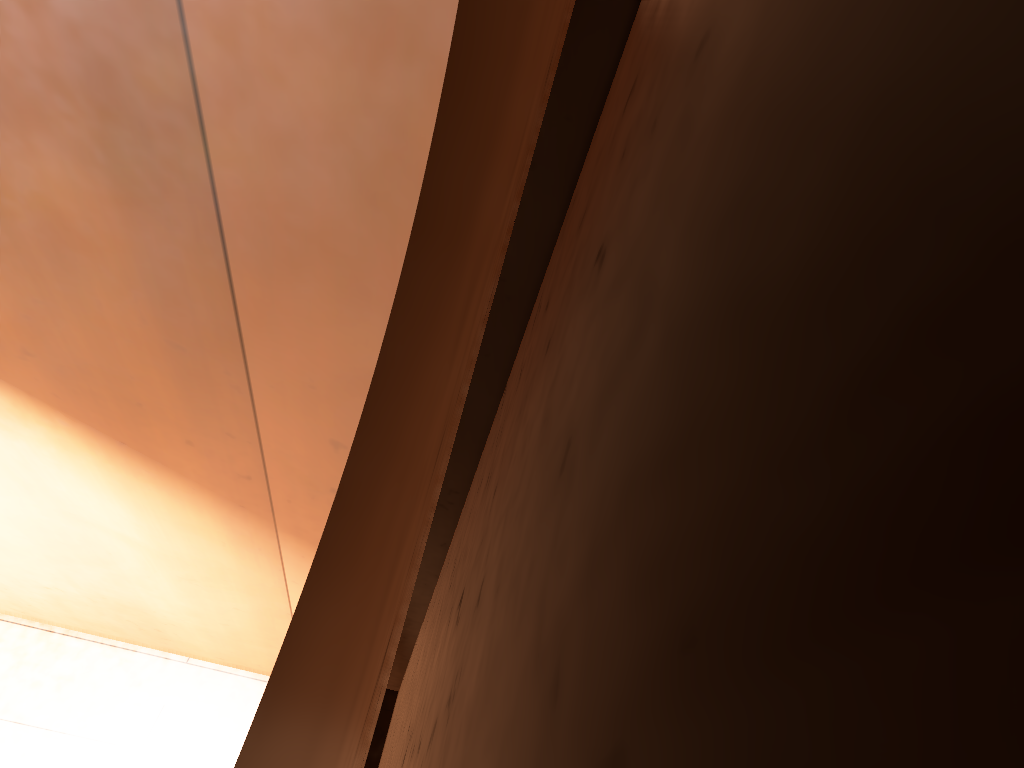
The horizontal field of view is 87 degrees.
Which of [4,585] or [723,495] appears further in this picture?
[4,585]

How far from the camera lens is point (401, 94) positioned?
46.2cm

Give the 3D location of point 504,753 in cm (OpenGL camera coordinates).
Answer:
(-0.3, -13.2, -19.4)

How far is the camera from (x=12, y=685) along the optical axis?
1887 millimetres

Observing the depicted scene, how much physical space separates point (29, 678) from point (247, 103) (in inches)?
94.97

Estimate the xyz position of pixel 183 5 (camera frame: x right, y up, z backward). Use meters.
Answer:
(-0.265, 0.306, -0.438)

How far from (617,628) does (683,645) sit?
33mm

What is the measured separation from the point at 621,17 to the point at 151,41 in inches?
15.61

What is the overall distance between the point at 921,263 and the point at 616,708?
0.098 meters

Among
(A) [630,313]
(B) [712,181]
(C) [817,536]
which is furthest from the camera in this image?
(A) [630,313]

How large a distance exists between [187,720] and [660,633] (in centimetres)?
247.2

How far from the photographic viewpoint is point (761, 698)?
70mm

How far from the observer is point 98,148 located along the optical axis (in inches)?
21.41

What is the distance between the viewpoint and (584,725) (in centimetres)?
12.7

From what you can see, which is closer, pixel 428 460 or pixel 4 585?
pixel 428 460

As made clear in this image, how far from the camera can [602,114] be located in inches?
19.06

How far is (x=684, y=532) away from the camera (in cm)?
10.4

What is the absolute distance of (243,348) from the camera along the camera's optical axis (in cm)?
73.0

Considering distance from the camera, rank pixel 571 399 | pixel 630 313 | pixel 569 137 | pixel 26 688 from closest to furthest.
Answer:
pixel 630 313 → pixel 571 399 → pixel 569 137 → pixel 26 688

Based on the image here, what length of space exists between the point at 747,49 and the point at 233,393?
0.821 meters

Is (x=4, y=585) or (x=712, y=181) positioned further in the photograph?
(x=4, y=585)

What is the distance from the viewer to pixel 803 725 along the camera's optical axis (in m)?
0.062

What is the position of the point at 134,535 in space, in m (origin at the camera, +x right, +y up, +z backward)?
(-0.880, -0.353, -1.265)
